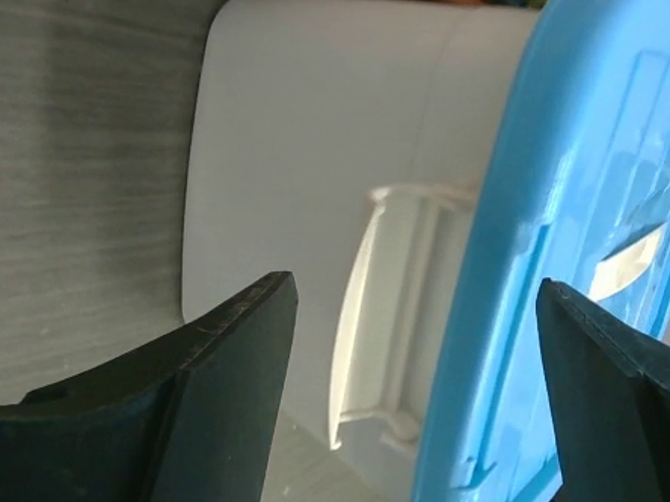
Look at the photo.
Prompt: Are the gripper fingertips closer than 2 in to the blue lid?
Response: No

